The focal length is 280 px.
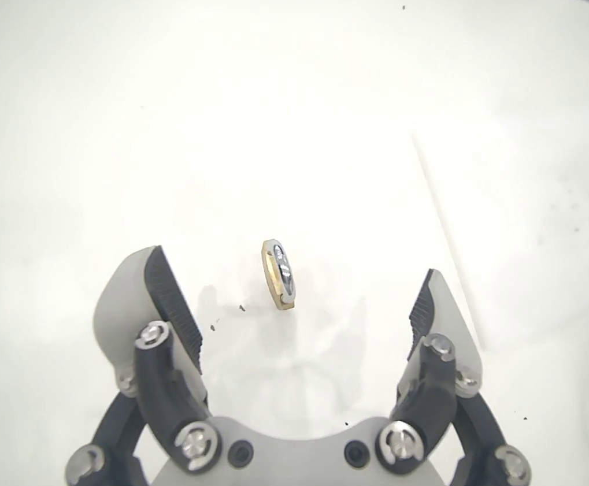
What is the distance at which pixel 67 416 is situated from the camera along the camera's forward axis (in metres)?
0.166

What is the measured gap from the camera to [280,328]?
19.6cm

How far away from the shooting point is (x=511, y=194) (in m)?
0.247

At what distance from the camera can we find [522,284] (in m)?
0.232

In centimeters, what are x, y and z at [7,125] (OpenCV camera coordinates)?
(-20.5, -8.5, 19.4)

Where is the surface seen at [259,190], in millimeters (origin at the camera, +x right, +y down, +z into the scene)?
(-26, -39, 213)

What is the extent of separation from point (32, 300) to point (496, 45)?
0.468 m

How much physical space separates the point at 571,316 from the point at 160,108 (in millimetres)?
401

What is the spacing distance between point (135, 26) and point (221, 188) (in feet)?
0.494

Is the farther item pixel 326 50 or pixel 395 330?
pixel 326 50

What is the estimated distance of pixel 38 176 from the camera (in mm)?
191

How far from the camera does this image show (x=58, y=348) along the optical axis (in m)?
0.173

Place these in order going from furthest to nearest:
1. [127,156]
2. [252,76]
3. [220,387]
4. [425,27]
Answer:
[425,27]
[252,76]
[127,156]
[220,387]

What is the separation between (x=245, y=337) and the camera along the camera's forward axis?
19.1 cm

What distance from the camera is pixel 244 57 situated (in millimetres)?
231

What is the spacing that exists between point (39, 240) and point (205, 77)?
167 millimetres

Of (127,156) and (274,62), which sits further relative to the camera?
(274,62)
